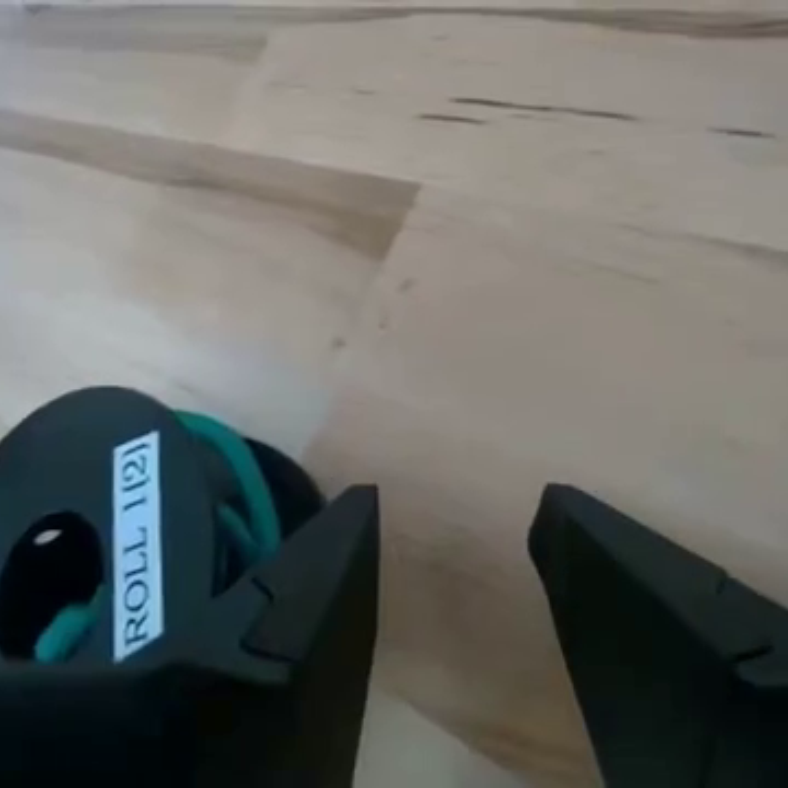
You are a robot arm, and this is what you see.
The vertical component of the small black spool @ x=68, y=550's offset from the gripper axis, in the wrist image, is 0.006 m down.
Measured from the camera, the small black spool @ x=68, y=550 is 0.108 m away.
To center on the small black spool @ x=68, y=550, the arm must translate left.
